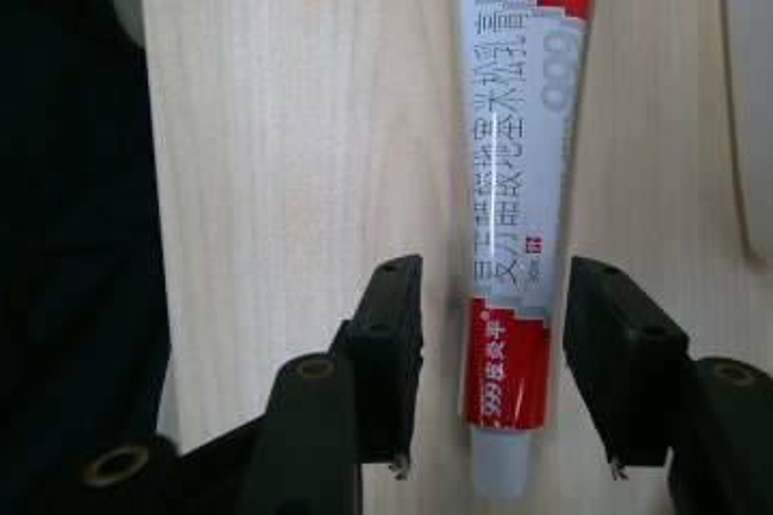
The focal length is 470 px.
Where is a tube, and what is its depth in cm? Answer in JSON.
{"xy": [522, 35], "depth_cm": 11.3}
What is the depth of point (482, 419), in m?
0.110
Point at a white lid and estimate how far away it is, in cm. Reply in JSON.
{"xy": [497, 445], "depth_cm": 11.2}
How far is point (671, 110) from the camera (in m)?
0.123
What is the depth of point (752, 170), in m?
0.112
